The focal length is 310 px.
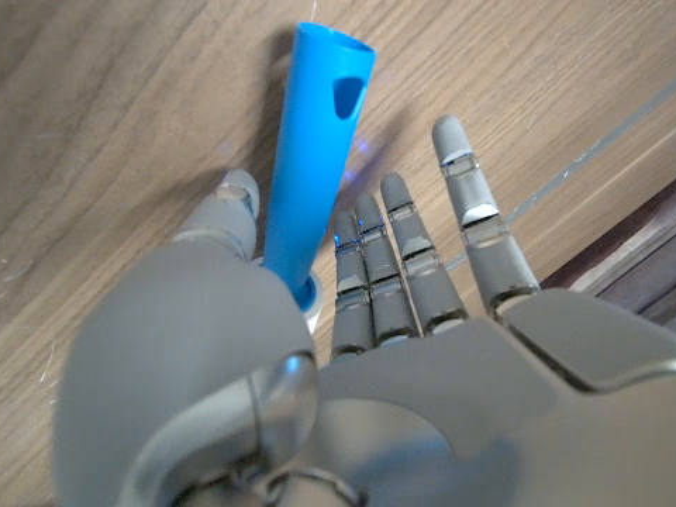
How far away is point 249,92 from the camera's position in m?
0.142

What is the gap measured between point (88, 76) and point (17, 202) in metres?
0.058

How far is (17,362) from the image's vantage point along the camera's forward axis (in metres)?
0.176

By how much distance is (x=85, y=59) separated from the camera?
0.367 ft

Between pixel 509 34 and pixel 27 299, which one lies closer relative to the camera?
pixel 27 299

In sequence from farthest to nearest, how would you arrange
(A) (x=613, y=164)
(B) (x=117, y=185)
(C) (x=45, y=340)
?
(A) (x=613, y=164)
(C) (x=45, y=340)
(B) (x=117, y=185)

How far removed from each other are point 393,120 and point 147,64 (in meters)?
0.122

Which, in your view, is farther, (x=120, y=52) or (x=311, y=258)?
(x=311, y=258)

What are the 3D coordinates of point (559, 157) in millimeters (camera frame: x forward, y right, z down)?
(288, 202, -81)

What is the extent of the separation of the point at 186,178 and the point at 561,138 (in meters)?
0.295

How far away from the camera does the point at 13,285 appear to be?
14.9 centimetres

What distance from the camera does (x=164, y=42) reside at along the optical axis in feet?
0.389

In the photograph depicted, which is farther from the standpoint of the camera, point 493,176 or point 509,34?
point 493,176

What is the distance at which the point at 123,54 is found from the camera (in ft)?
0.378

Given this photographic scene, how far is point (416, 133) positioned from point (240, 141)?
0.107 meters

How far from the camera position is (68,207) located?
13.8 cm

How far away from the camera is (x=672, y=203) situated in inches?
19.00

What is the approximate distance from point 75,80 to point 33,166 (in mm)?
37

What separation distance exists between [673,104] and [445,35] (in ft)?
1.115

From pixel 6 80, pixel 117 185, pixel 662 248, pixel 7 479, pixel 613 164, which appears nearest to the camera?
pixel 6 80

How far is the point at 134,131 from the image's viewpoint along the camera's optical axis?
0.132 m

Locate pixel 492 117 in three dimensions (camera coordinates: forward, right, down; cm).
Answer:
(21.6, 10.5, -8.5)

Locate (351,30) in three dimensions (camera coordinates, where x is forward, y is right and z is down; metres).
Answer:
(0.144, 0.006, -0.093)
